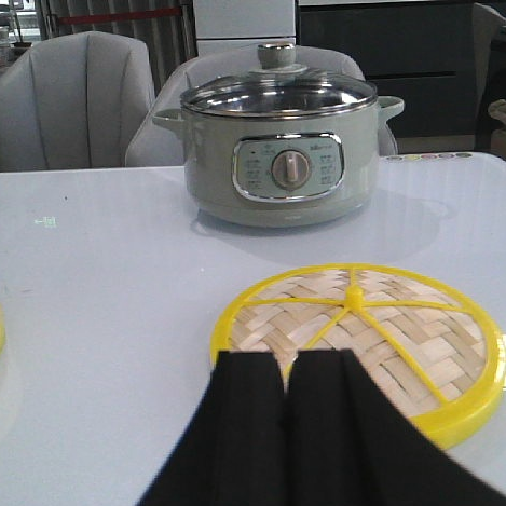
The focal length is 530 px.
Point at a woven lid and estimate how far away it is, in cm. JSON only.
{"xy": [428, 345], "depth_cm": 37.0}
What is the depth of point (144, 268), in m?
0.558
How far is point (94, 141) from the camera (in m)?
1.506
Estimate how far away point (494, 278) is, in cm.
51.2
